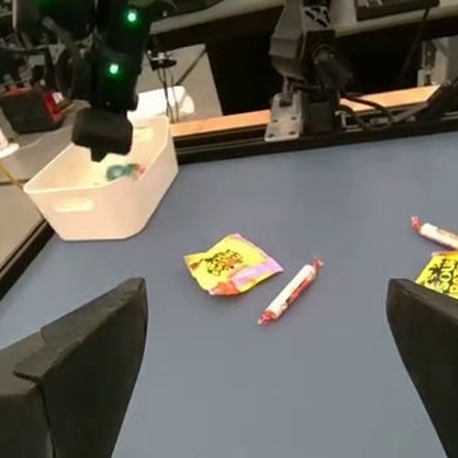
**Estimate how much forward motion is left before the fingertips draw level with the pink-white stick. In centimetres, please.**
22.7 centimeters

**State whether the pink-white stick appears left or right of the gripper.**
right

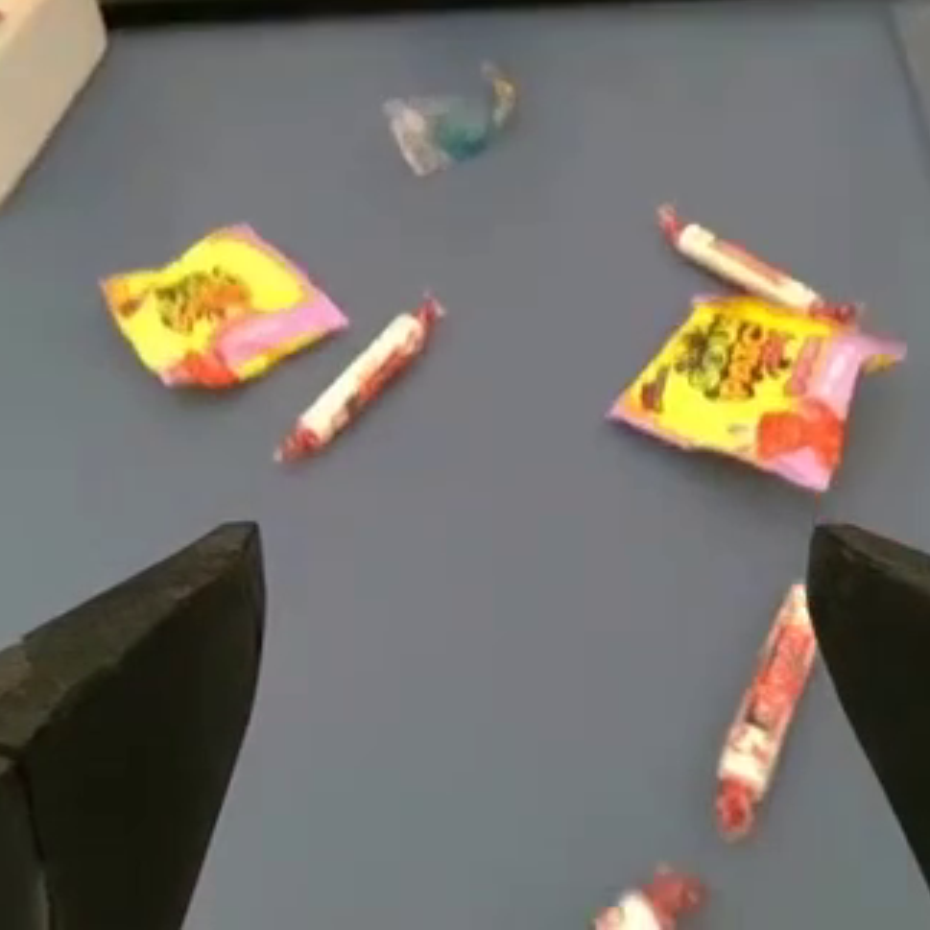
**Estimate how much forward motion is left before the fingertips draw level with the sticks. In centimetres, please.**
22.4 centimeters

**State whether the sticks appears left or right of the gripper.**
left

